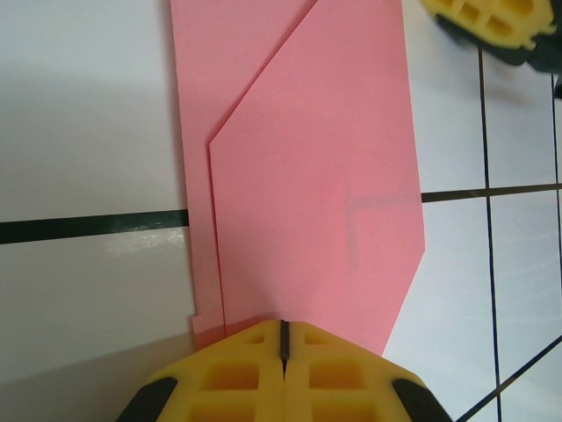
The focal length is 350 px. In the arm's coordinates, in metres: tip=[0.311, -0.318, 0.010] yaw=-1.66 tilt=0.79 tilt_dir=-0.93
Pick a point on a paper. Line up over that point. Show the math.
Paper: pixel (325, 176)
Where the gripper would land: (275, 336)
Offset right in the picture ~ 0.019 m
Offset up in the picture ~ 0.046 m
Picture right, in the arm's axes = (cos(yaw), sin(yaw)) = (cos(-1.66), sin(-1.66)) = (-0.089, -0.996)
Picture up, in the arm's axes = (-sin(yaw), cos(yaw)) = (0.996, -0.089)
Move = offset right * picture right + offset up * picture up = 0.019 * (-0.089, -0.996) + 0.046 * (0.996, -0.089) = (0.044, -0.023) m
Target = tip + move = (0.311, -0.318) + (0.044, -0.023) = (0.355, -0.341) m
Length of the move = sqrt(0.044**2 + (-0.023)**2) = 0.050 m
Lined up before moving (within 0.02 m)? 0.050 >= 0.02, so no
